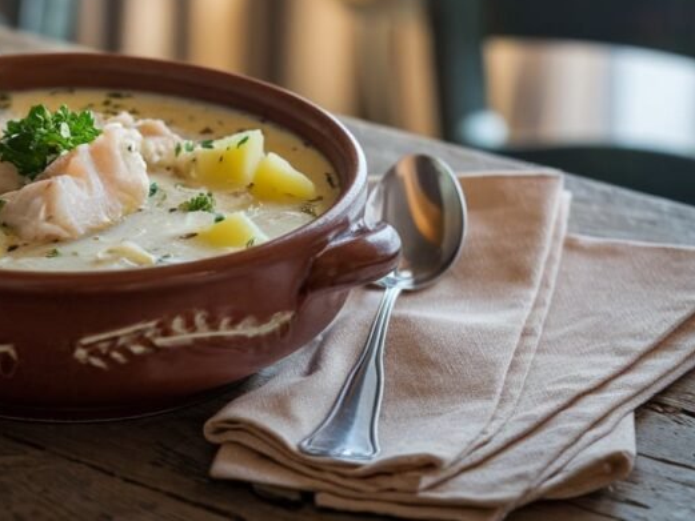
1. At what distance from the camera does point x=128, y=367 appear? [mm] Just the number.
729
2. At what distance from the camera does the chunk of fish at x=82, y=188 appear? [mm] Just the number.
762
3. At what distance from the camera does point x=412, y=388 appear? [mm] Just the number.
761
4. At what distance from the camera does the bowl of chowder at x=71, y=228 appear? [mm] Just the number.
755
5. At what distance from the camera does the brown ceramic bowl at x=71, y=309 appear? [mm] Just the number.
718
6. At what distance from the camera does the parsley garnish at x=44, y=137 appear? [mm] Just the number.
780
